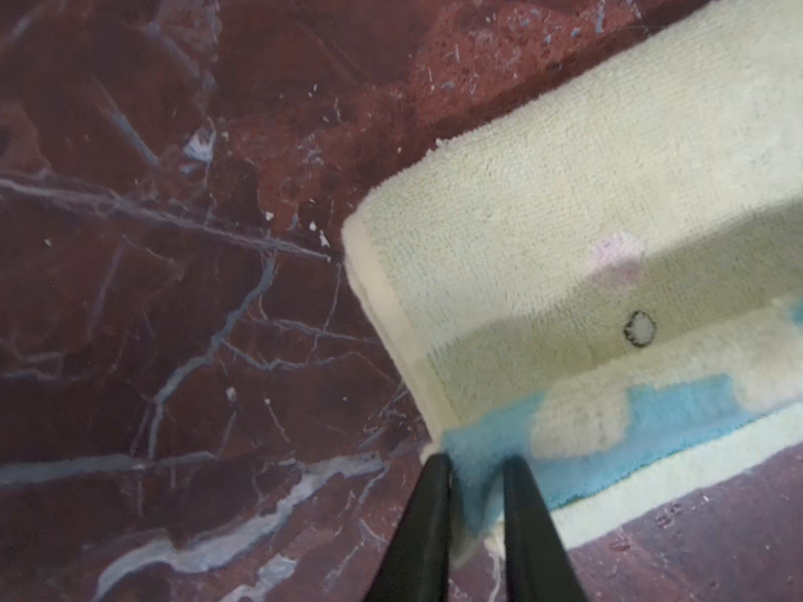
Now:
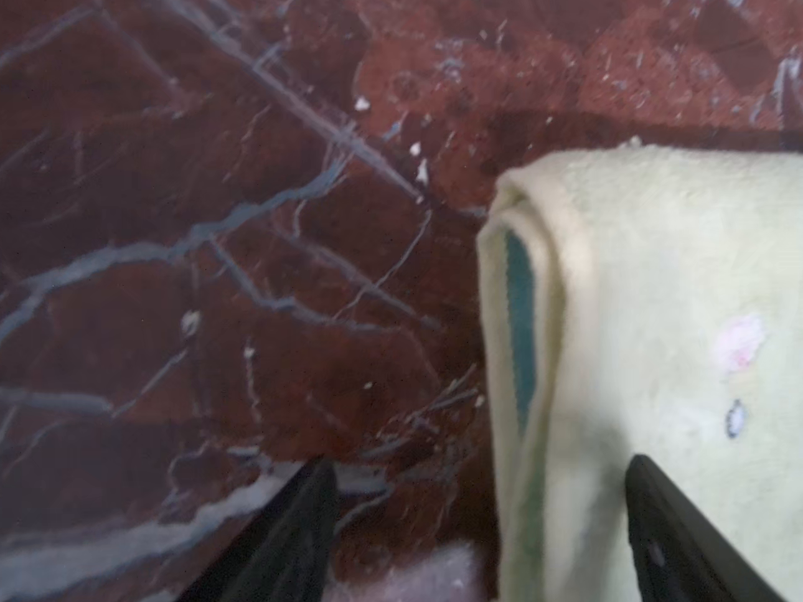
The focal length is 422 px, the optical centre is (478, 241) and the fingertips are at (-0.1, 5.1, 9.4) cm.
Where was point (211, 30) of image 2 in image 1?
[177, 220]
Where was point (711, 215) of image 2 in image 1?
[521, 168]
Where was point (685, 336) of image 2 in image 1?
[542, 282]
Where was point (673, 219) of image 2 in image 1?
[478, 193]
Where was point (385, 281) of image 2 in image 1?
[328, 324]
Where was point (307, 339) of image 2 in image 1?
[296, 381]
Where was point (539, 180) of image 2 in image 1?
[350, 226]
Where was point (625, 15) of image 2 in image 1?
[429, 26]
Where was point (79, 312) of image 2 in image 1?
[180, 408]
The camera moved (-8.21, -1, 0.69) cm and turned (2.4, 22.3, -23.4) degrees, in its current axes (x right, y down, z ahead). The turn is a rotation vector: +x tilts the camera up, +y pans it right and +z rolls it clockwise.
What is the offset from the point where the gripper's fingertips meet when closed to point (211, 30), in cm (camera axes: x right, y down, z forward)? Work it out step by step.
Match in image 1: (177, 220)
Lens distortion: small
With the camera's turn undone = (177, 220) rotated by (-2.4, -22.3, 23.4) degrees = (-124, 12)
Parallax in x = -124 − 211 = -335 px
Pixels from centre = -124 − 478 = -602 px
Depth = (focal length × move right − pixels from centre × move ahead) ÷ parallax = (422 × (-8.21) − (-602) × 0.69) ÷ (-335) = (-3464.62 − (-415.38)) ÷ (-335) = -3049.24 ÷ (-335) = 9.1 cm
Right of the camera ≈ -5.7 cm
Down from the camera ≈ -4.3 cm
From the fingertips = (right, down, depth) − fingertips = (-5.7, -4.3, 9.1) − (-0.1, 5.1, 9.4) = (-5.6, -9.4, -0.3) cm
Would the fingertips close on that exact spot? no
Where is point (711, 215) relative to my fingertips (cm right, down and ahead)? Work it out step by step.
Match in image 1: (521, 168)
Lens distortion: small
With the camera's turn undone = (521, 168) rotated by (-2.4, -22.3, 23.4) degrees = (381, 174)
Parallax in x = 381 − 711 = -330 px
Pixels from centre = 381 − 478 = -97 px
Depth = (focal length × move right − pixels from centre × move ahead) ÷ parallax = (422 × (-8.21) − (-97) × 0.69) ÷ (-330) = (-3464.62 − (-66.93)) ÷ (-330) = -3397.69 ÷ (-330) = 10.3 cm
Right of the camera = (x − centre x) × depth ÷ focal length = (711 − 478) × 10.3 ÷ 422 = 5.7 cm
Down from the camera = (y − centre y) × depth ÷ focal length = (215 − 241) × 10.3 ÷ 422 = -0.6 cm
From the fingertips = (right, down, depth) − fingertips = (5.7, -0.6, 10.3) − (-0.1, 5.1, 9.4) = (5.8, -5.7, 0.9) cm
Would the fingertips close on that exact spot? no
